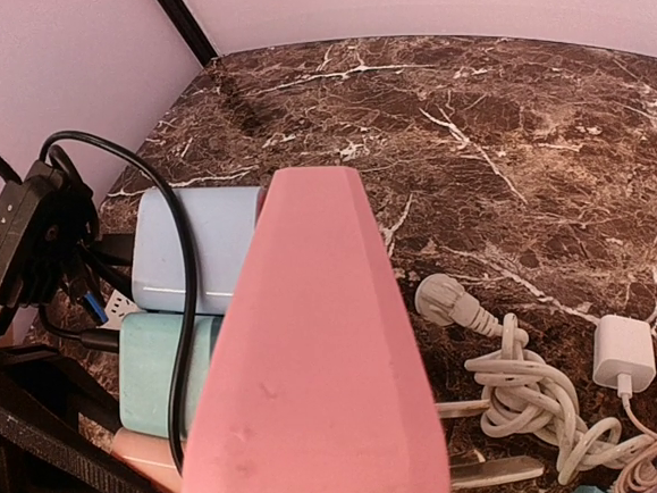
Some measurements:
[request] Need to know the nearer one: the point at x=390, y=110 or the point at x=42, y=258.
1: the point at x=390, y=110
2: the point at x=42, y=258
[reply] 2
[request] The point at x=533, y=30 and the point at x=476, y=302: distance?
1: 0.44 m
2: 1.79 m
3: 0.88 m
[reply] 1
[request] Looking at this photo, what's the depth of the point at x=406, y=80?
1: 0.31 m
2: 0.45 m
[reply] 2
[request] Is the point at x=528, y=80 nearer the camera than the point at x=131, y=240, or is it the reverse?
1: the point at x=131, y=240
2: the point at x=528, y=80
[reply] 1
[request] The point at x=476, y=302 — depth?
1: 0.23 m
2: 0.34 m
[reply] 1
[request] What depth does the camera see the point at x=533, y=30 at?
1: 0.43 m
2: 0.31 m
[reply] 1
